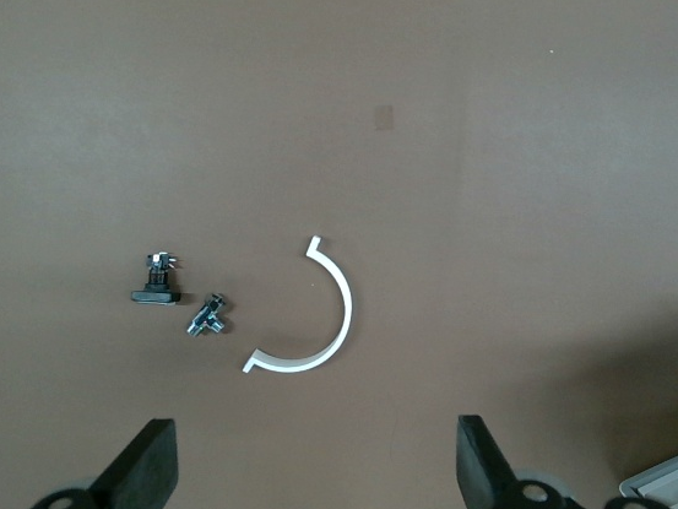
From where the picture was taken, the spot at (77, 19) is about 23 inches away.
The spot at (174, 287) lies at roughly 24 inches from the camera.
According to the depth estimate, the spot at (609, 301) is 23 inches from the camera.
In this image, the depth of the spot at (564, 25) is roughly 22 inches.
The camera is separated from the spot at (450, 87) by 22 inches.
